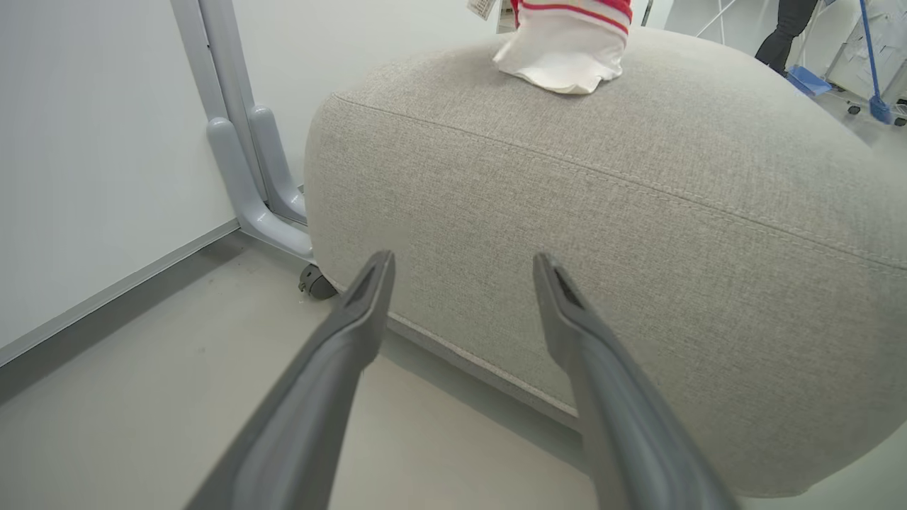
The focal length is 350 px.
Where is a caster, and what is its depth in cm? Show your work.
Pixel: (310, 287)
Edges: (302, 271), (325, 299)
Span in the image = sqrt((325 - 302)^2 + (299 - 271)^2) = 36 px
Real span ≈ 5.5 cm
Depth = focal length * real span / span in the image = 350 * 5.5 / 36 = 53.5 cm
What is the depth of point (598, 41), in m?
0.278
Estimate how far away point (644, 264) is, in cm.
22.6
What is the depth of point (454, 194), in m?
0.272
